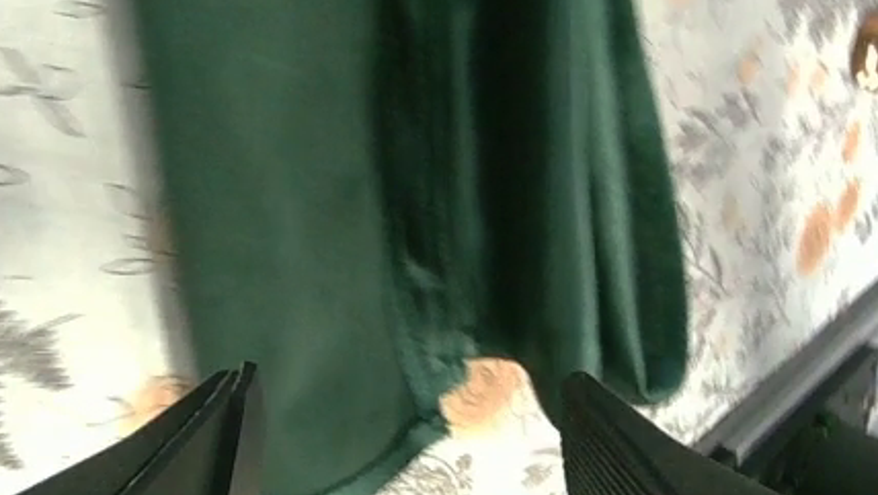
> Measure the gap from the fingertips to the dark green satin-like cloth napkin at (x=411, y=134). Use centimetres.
9.3
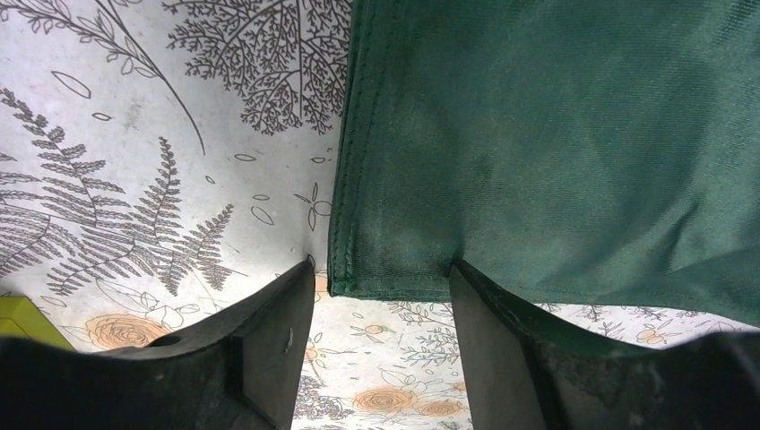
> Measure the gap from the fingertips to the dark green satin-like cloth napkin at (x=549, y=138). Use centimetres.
7.5
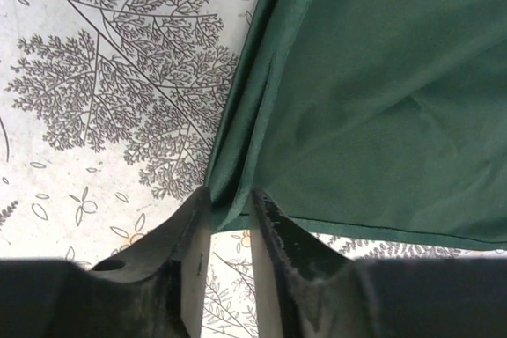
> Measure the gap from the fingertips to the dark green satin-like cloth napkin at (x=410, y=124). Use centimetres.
10.5
